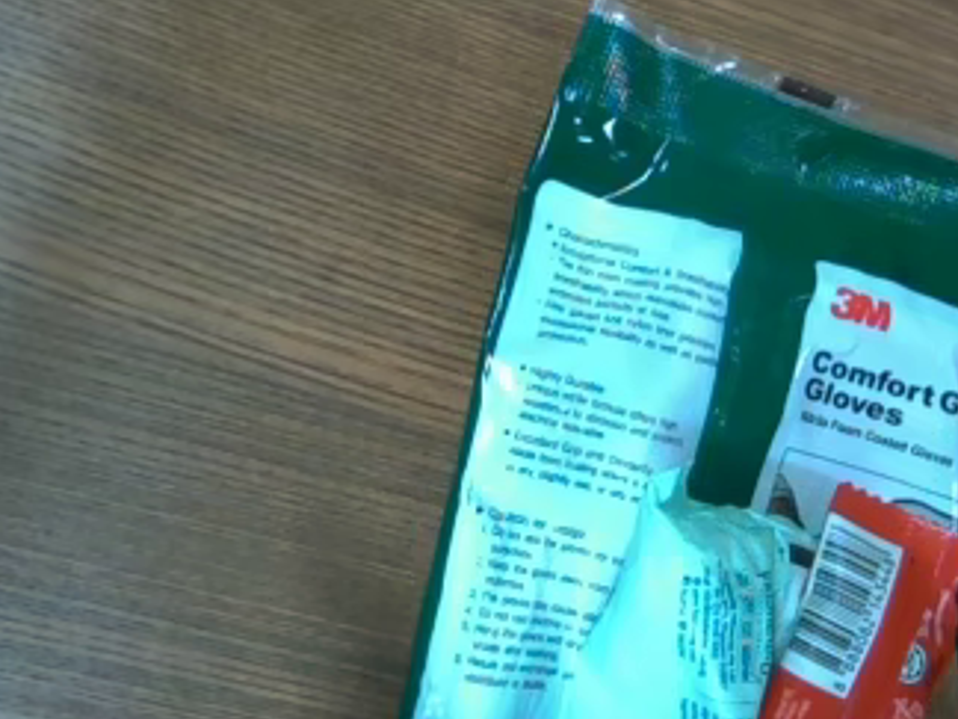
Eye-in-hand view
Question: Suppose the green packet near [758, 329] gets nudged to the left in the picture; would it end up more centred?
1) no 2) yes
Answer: 2

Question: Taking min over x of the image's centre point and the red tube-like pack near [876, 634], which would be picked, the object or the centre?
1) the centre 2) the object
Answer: 1

